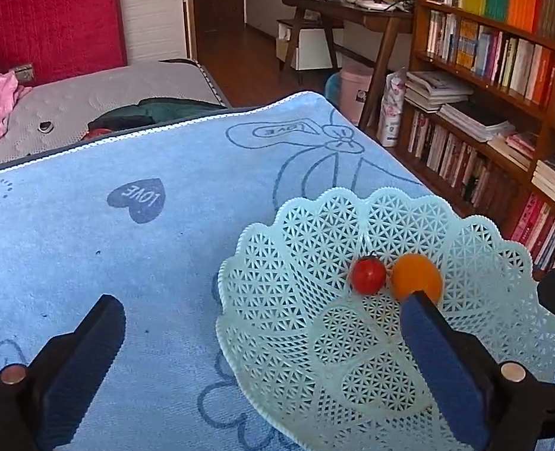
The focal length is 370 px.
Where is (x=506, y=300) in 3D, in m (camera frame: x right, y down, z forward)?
(0.162, 0.056, 0.220)

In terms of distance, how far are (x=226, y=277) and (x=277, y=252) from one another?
2.24 inches

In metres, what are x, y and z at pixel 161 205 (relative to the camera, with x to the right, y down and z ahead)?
(-0.112, -0.018, 0.341)

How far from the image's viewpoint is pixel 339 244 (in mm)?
275

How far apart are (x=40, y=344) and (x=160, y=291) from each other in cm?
10.5

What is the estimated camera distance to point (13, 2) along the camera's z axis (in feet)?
6.088

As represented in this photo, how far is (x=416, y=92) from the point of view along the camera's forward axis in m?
1.546

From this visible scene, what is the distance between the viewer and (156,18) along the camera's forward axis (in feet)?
8.788

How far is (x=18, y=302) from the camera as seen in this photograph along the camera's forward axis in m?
0.244

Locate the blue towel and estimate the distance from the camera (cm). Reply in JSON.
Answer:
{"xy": [29, 243], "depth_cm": 29.6}

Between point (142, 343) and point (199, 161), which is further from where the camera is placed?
point (199, 161)

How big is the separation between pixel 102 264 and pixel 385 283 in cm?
23.0

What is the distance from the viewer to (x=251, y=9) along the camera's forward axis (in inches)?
173.96

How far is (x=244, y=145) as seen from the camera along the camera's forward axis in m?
0.428

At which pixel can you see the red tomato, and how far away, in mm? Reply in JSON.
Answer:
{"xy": [368, 274], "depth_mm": 255}

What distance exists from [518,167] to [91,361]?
145.4cm

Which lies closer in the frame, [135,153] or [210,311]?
[210,311]

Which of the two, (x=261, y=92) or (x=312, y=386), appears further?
(x=261, y=92)

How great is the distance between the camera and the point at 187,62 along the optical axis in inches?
76.30
